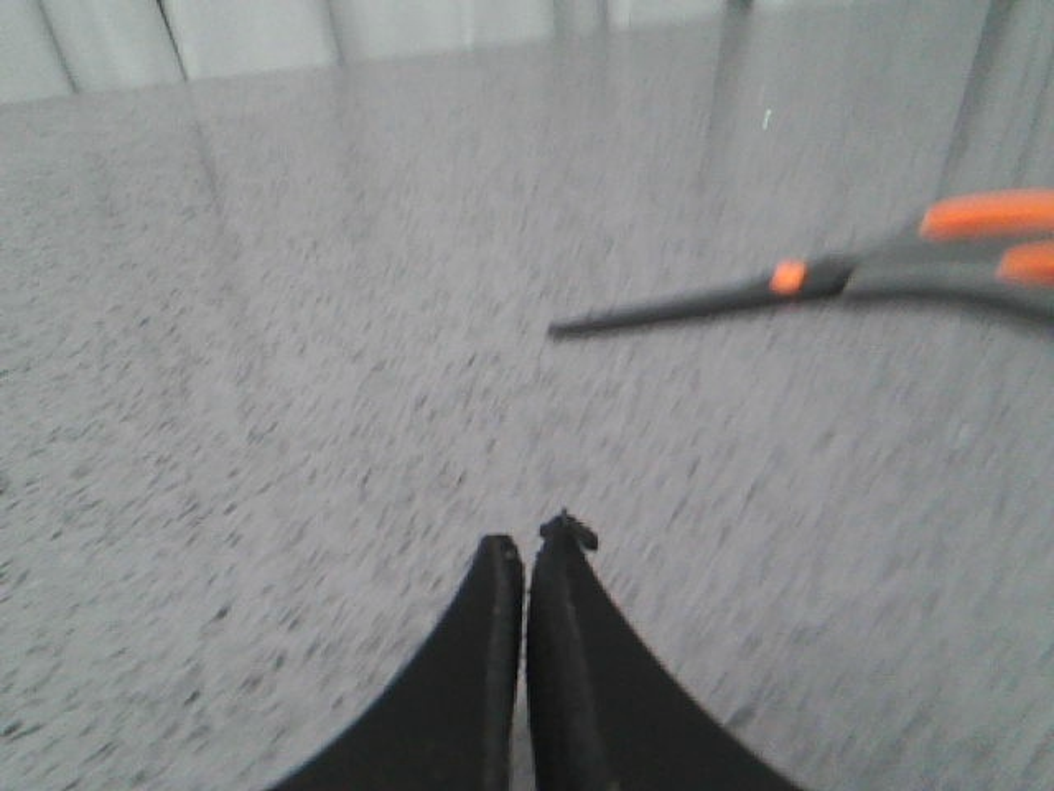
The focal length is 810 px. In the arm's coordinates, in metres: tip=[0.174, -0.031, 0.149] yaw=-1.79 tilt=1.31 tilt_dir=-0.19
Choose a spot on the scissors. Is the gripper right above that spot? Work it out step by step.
Scissors: pixel (979, 248)
Spot straight below the gripper: (545, 760)
Error right in the image ≈ 0.154 m
Error up in the image ≈ 0.181 m
Image right, in the arm's axes = (cos(yaw), sin(yaw)) = (cos(-1.79), sin(-1.79)) = (-0.217, -0.976)
Image up, in the arm's axes = (-sin(yaw), cos(yaw)) = (0.976, -0.217)
Move = error right × image right + error up × image up = 0.154 × (-0.217, -0.976) + 0.181 × (0.976, -0.217) = (0.143, -0.190) m
Goal = tip + move = (0.174, -0.031) + (0.143, -0.190) = (0.317, -0.221) m
Length of the move = √(0.143² + (-0.190)²) = 0.238 m
Lined up (within 0.02 m)? 0.238 ≥ 0.02, so no
